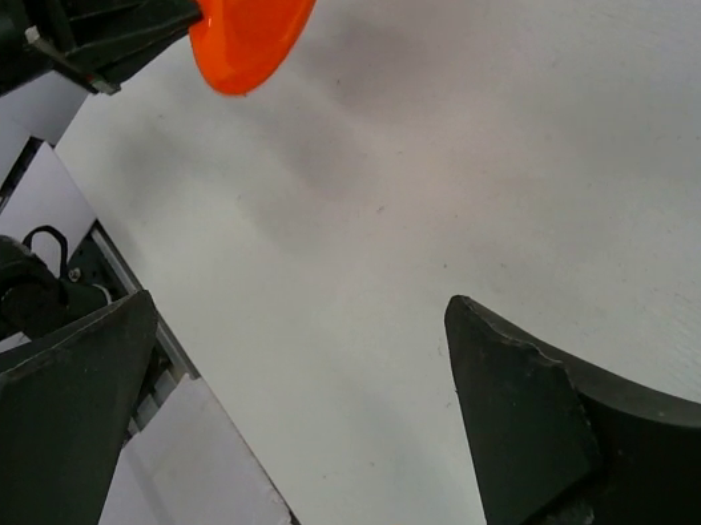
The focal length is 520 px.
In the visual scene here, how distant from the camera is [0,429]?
7.6cm

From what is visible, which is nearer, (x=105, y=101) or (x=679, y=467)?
(x=679, y=467)

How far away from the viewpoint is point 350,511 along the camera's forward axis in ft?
1.13

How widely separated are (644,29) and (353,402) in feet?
0.98

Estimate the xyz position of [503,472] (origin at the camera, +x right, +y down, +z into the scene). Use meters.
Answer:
(0.032, 0.043, 0.110)

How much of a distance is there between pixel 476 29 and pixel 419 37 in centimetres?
4.5

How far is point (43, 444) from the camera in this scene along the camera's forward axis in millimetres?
88

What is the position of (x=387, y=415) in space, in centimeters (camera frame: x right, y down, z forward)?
(2.4, 10.0, 34.7)

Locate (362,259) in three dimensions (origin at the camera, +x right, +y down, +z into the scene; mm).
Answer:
(8, -2, 382)

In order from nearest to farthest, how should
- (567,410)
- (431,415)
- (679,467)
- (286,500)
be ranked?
(679,467) → (567,410) → (431,415) → (286,500)

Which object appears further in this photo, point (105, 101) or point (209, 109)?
point (105, 101)

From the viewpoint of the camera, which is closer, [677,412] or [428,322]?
[677,412]

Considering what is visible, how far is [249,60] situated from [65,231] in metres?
0.42

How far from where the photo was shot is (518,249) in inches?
12.91

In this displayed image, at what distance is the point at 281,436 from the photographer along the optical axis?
38.3 centimetres

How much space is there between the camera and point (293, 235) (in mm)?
419

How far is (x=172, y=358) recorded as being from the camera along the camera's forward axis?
0.46 meters

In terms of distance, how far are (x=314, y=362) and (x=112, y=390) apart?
0.27 m

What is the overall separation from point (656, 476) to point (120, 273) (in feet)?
1.76

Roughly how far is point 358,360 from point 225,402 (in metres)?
0.12

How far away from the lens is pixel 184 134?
0.52m

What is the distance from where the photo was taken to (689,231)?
285 millimetres

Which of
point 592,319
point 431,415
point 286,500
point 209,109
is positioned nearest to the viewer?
point 592,319
